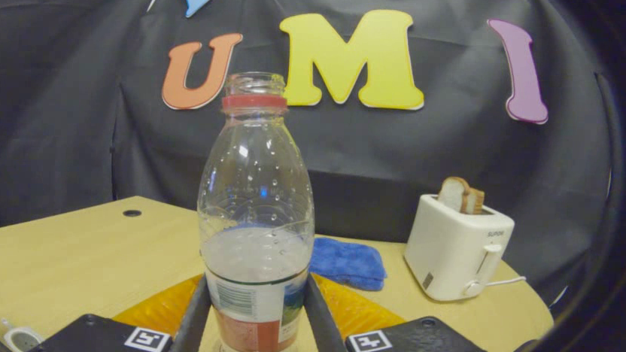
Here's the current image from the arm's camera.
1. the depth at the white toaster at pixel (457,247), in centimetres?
30.2 cm.
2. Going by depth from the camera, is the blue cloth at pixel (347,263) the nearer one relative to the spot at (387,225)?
Yep.
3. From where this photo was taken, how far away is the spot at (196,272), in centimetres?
35.3 cm.
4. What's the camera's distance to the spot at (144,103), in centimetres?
70.1 cm.
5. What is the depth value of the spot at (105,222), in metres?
0.454 m.
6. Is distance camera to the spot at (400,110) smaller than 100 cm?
Yep.
